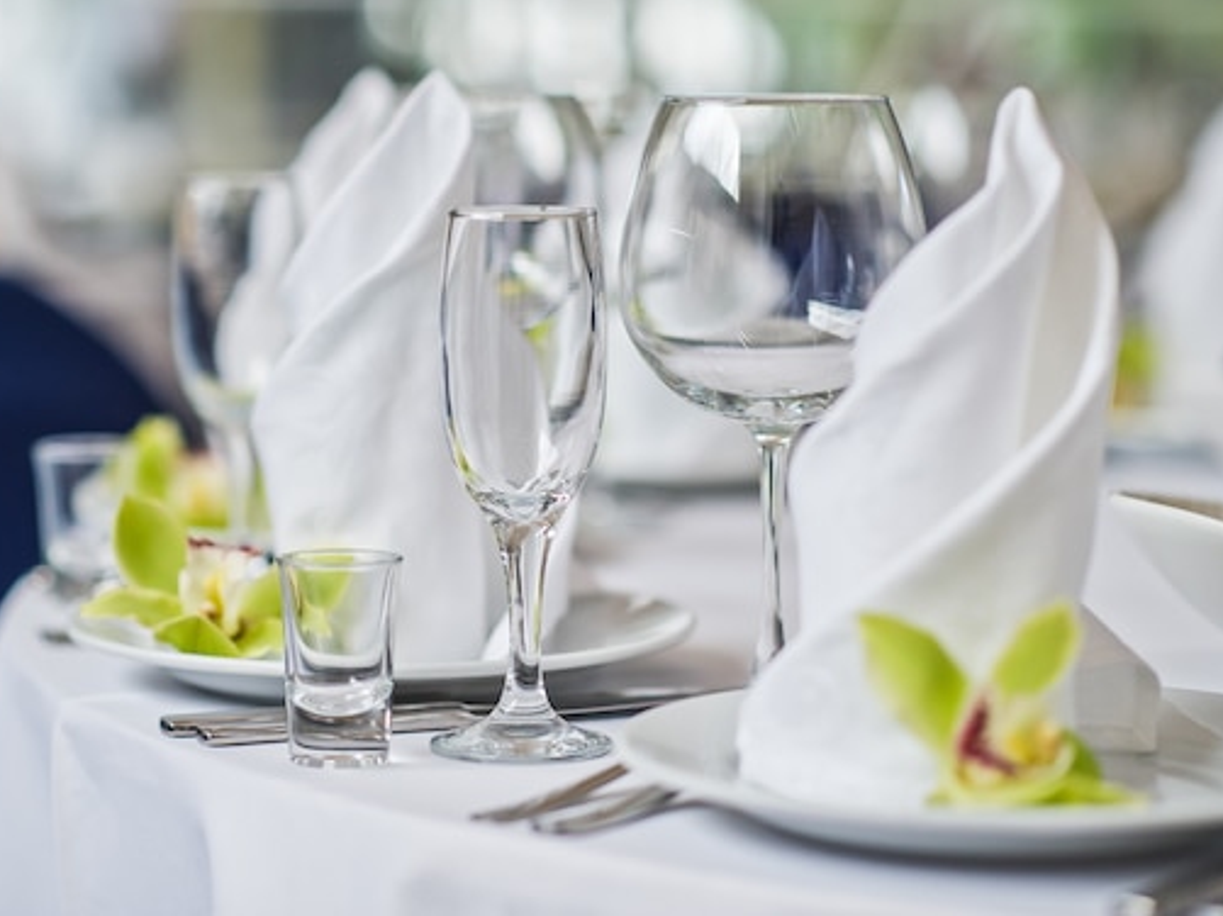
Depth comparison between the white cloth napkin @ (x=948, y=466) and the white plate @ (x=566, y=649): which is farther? The white plate.
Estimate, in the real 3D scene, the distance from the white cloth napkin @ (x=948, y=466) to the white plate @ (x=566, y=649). 0.29 m.
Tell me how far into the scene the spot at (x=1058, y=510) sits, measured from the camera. 1.23 m.
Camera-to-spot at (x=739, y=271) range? 1.37 m.
